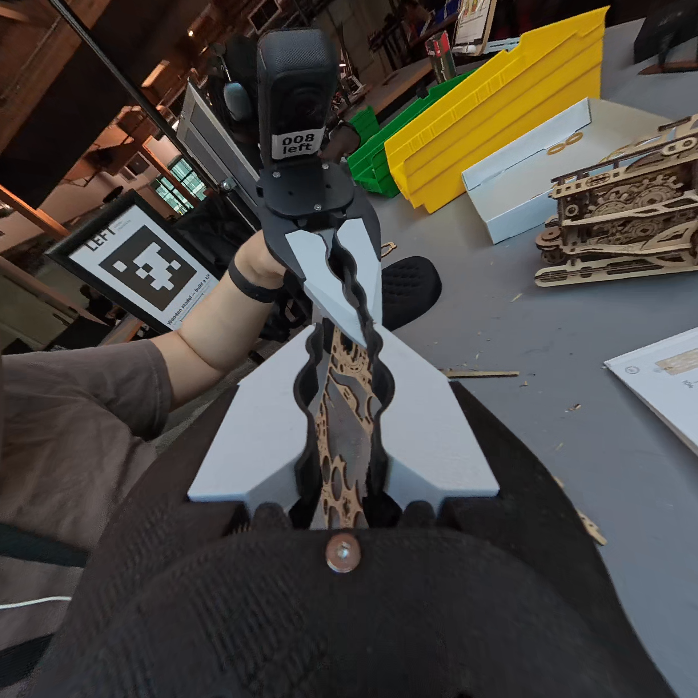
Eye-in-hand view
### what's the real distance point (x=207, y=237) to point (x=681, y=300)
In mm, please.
1340

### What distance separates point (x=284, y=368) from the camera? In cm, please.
10.1

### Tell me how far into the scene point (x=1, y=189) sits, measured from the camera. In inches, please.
166.4

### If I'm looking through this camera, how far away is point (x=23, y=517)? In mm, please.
216

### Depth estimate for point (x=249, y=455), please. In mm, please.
71

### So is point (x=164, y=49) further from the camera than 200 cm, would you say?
Yep

